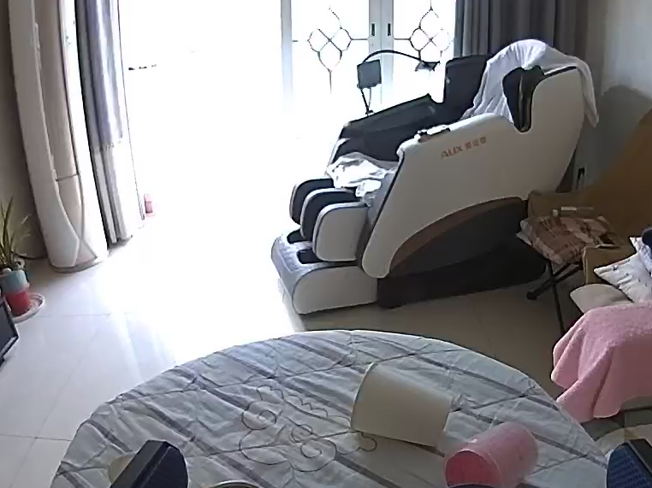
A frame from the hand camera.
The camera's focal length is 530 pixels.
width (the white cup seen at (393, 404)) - 87 millimeters
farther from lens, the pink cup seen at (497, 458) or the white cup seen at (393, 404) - The white cup
